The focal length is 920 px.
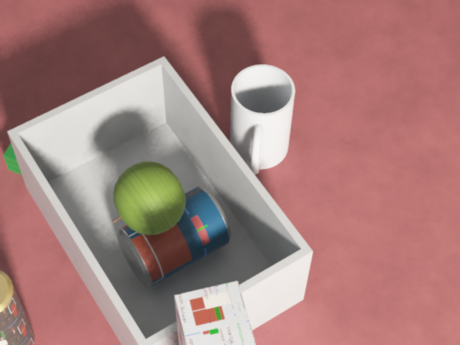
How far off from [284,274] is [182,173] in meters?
0.238

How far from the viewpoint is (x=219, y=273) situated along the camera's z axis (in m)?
1.051

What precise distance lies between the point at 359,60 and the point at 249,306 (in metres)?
0.424

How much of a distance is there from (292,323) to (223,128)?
0.275m

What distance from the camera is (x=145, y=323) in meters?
1.017

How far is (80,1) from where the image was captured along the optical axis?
4.166ft

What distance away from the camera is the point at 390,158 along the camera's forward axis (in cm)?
114.0

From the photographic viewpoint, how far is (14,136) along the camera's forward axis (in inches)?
39.60

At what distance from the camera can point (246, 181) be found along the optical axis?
3.252 feet

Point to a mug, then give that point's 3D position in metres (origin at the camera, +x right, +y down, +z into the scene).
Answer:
[257, 127], at (0.031, -0.051, 1.042)

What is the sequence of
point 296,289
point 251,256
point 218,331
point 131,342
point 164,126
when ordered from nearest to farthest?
point 218,331 < point 131,342 < point 296,289 < point 251,256 < point 164,126

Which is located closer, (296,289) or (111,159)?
(296,289)

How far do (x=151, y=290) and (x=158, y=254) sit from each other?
0.221 ft

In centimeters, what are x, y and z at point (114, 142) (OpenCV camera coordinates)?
(-14.2, -3.7, 113.0)

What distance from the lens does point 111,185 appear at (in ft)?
3.643

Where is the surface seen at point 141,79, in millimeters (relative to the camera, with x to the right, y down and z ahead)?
(-103, -108, 1062)

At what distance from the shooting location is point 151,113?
112.8 cm

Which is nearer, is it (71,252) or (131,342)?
(131,342)
